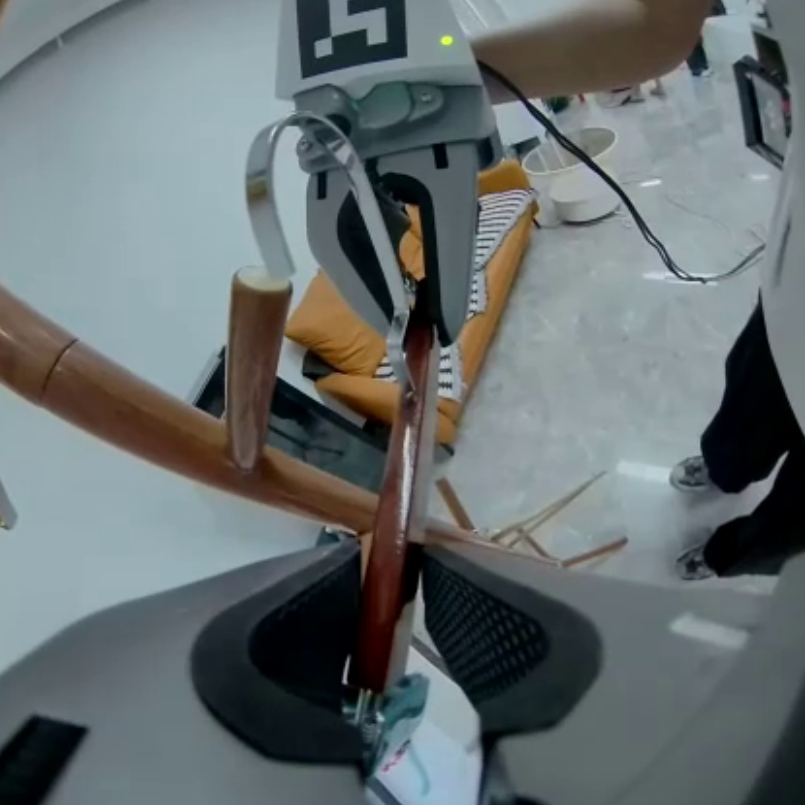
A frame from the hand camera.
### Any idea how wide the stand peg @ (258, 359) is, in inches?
Around 0.6 in, I'd say.

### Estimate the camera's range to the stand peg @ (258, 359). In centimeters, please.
Somewhere near 8.4 cm.

